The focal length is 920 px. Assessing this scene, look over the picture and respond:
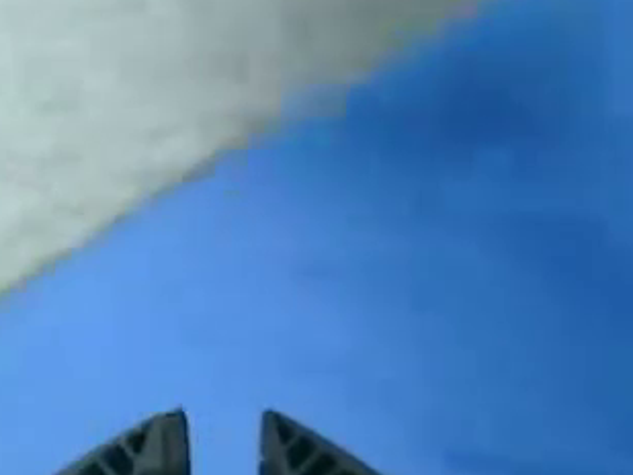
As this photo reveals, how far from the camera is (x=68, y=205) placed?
0.769ft

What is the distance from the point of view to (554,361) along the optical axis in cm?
21.7

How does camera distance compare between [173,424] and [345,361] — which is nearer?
[173,424]

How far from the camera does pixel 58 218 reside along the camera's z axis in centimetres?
23.5

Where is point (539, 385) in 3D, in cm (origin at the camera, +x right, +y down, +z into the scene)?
(5.1, 3.4, 21.7)

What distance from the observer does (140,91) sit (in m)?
0.23

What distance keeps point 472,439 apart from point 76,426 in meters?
0.10

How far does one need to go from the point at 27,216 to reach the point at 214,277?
5.2 centimetres

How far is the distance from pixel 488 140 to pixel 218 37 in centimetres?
7.1

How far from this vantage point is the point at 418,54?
22.4 centimetres

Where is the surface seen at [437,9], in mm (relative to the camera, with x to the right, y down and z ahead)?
(28, -54, 224)

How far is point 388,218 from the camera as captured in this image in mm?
224

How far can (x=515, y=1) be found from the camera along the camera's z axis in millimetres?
221

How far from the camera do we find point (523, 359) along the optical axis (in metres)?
0.22

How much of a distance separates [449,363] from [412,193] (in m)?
0.04

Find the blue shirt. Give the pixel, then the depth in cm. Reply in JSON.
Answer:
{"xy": [517, 199], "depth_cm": 22.0}

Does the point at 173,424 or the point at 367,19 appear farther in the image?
the point at 367,19
